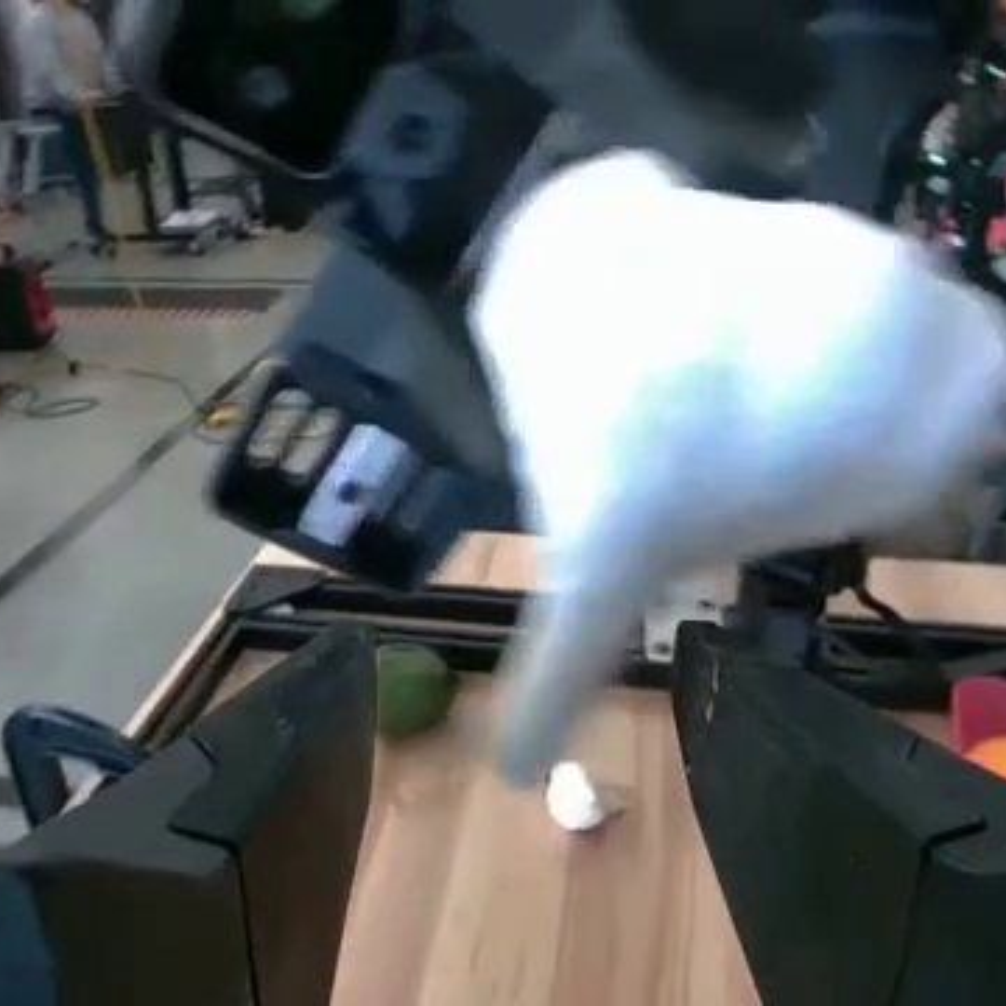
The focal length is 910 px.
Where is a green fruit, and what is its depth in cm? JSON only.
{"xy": [420, 683], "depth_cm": 54.7}
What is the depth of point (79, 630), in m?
2.207
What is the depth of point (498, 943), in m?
0.431
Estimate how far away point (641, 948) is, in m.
0.425
